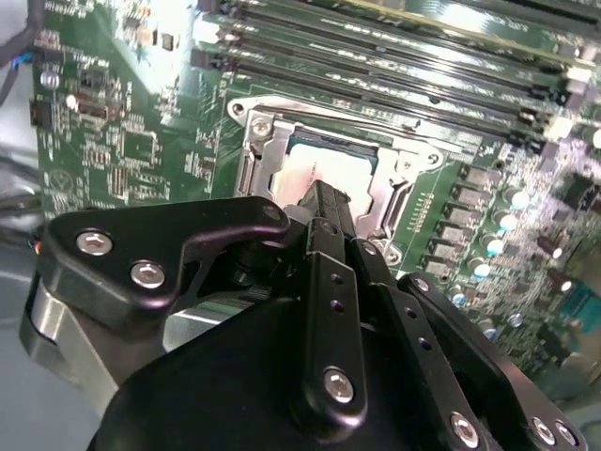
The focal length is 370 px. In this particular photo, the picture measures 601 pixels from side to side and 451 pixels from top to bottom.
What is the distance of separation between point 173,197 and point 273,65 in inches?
3.32

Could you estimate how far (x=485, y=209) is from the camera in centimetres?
18.8

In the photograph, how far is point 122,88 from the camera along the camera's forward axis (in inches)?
6.76

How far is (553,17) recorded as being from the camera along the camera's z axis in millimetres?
145

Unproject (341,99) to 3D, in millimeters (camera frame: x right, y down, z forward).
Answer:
(19, -56, 167)

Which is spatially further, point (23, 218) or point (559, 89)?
point (23, 218)

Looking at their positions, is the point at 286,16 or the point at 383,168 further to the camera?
the point at 383,168

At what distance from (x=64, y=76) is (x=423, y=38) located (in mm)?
162

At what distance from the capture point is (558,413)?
85 mm

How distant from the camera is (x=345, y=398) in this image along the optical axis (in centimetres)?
6.1

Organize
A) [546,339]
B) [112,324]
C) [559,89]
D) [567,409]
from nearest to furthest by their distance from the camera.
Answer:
[112,324] → [559,89] → [567,409] → [546,339]

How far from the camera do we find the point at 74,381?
72 millimetres

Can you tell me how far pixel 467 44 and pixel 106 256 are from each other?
160 mm

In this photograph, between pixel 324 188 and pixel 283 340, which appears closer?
pixel 283 340

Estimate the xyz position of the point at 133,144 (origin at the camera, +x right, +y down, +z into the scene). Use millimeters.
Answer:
(-82, -39, 183)

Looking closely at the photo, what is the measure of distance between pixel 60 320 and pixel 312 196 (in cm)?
9.9

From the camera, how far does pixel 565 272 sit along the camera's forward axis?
197 millimetres

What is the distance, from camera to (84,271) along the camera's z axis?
0.06m

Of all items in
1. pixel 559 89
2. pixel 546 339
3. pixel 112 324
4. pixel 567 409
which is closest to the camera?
pixel 112 324

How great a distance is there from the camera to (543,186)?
18.1 centimetres

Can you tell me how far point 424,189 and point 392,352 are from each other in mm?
117

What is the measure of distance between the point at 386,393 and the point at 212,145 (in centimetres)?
14.2

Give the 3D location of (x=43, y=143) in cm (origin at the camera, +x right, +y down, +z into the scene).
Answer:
(-12.9, -4.0, 18.5)
